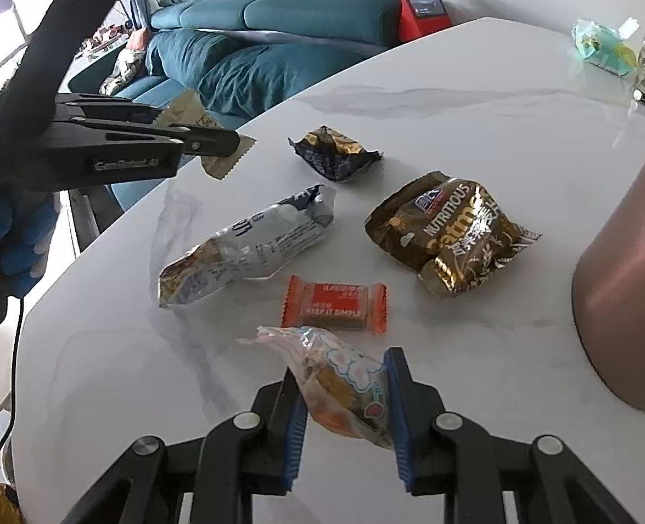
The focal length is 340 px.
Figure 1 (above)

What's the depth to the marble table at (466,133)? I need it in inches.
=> 11.7 in
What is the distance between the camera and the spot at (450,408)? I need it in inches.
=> 6.5 in
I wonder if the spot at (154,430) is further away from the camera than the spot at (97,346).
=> no
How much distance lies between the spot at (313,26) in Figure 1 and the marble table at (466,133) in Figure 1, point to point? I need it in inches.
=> 34.2 in
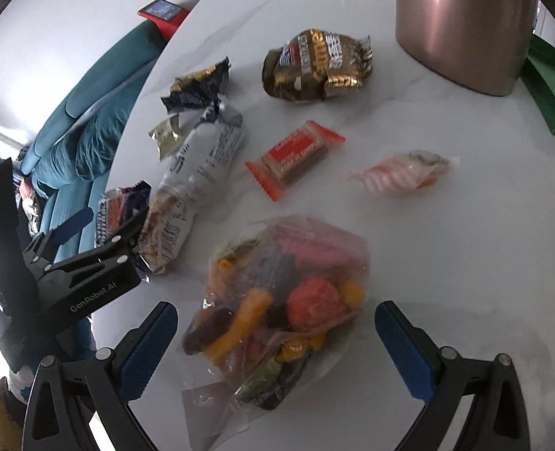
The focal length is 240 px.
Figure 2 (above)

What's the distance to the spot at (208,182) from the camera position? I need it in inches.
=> 6.1 in
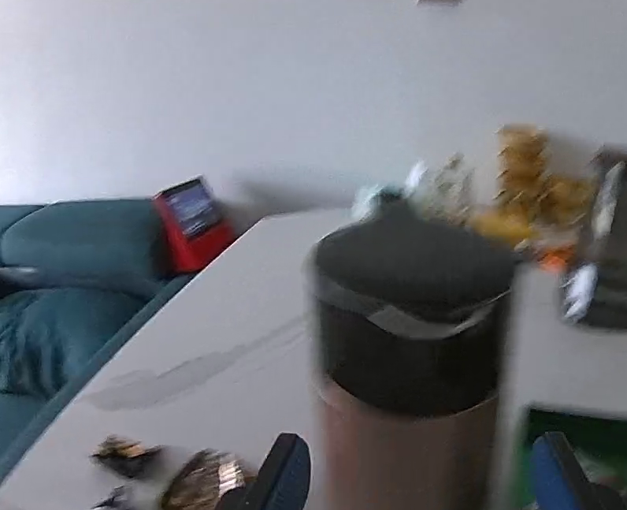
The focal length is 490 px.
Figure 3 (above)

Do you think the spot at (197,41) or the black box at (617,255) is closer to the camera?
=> the black box at (617,255)
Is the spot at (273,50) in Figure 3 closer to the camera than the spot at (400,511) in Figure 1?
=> no
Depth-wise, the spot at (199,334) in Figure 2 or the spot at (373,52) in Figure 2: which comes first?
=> the spot at (199,334) in Figure 2
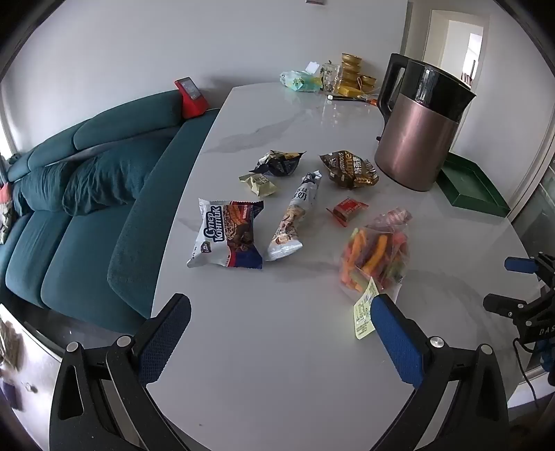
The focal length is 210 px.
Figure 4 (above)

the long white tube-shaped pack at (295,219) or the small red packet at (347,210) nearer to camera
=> the long white tube-shaped pack
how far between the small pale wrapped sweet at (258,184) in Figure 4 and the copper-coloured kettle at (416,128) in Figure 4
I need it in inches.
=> 11.2 in
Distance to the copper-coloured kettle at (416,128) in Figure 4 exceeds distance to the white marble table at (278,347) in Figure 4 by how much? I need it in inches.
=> 3.8 in
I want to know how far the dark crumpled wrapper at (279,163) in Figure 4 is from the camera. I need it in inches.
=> 12.0 in
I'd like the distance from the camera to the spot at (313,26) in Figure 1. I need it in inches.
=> 34.8 in
